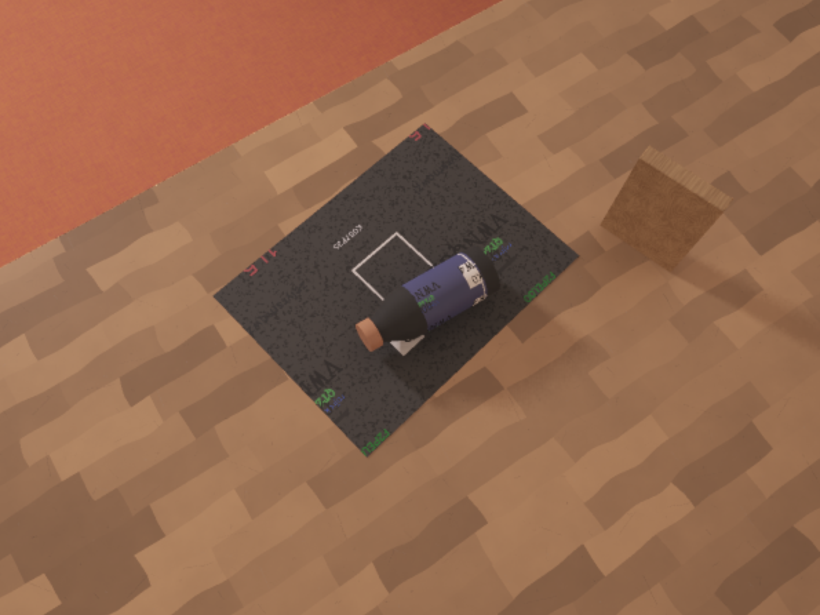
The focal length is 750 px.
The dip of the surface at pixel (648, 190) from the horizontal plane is 90 deg.
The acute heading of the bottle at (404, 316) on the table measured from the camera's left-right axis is 33 deg.
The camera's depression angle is 67 deg.
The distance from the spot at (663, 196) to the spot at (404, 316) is 26.4 centimeters.
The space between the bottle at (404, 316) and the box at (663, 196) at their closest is 14.3 centimeters.
